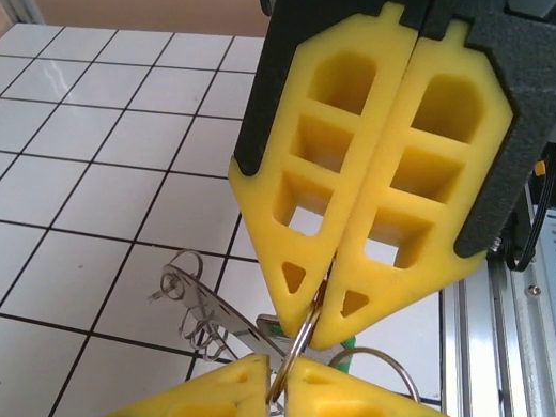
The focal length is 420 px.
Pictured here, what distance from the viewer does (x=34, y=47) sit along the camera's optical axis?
2.224ft

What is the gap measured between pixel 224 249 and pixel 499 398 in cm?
26.5

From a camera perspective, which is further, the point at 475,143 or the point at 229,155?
the point at 229,155

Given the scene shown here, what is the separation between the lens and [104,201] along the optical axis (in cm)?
46.4

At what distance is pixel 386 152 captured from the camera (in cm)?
7.8

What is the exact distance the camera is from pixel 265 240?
0.085 m

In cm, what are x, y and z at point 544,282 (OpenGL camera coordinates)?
(23.8, -6.6, -37.7)

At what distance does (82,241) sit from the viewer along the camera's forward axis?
432mm

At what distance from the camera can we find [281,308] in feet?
0.285

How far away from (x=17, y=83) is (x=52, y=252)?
0.335 meters

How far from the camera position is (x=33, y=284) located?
1.317 ft

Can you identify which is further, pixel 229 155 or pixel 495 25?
pixel 229 155

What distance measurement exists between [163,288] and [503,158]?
35.2cm

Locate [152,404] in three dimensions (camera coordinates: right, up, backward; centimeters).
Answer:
(-2.1, -3.3, -6.8)

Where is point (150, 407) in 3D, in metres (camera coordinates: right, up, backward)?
(-0.021, -0.032, -0.067)

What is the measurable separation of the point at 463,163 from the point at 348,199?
0.070 ft

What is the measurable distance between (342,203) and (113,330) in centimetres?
34.6

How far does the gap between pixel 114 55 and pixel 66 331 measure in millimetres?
449

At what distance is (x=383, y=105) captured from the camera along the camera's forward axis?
0.077m

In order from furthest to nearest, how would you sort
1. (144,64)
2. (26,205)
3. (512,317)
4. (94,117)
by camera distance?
(144,64)
(94,117)
(26,205)
(512,317)

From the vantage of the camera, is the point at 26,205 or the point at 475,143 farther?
the point at 26,205

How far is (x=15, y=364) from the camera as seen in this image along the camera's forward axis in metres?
0.353

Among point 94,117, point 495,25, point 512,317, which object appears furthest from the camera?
point 94,117
